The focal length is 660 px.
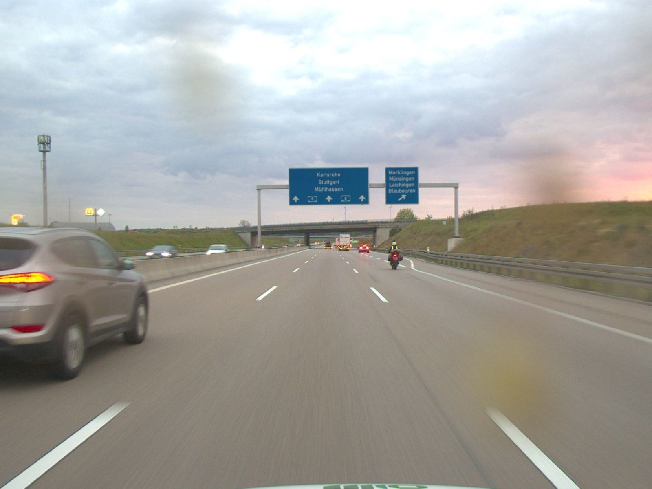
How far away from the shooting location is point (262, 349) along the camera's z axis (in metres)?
9.56

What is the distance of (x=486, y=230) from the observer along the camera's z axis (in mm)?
63723

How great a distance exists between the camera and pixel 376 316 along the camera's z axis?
1404 cm

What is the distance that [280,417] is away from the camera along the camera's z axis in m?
5.80

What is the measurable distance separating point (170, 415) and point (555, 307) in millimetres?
12821

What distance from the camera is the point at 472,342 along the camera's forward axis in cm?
1042

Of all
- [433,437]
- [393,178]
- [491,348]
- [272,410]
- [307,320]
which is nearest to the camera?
[433,437]

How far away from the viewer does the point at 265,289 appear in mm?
21556

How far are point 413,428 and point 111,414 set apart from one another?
2651 millimetres

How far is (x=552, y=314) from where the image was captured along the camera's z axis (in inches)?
582

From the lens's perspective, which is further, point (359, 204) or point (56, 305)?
point (359, 204)

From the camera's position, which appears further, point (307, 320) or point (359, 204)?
point (359, 204)

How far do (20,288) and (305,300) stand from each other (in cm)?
1219

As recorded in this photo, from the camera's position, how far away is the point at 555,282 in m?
26.4

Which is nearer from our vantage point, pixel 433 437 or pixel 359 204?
pixel 433 437

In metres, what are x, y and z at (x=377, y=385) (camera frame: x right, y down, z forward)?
(0.56, 1.48, 7.23)

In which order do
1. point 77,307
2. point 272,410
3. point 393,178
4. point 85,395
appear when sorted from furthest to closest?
1. point 393,178
2. point 77,307
3. point 85,395
4. point 272,410

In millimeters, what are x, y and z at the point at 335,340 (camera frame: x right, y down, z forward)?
(149, 1467, 10597)

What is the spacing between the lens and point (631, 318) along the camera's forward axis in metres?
14.1

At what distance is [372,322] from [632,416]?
7.33m

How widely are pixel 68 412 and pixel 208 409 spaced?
123cm

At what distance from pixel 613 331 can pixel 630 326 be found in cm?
99

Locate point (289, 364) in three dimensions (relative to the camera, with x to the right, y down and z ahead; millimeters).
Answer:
(-461, 1458, 8375)
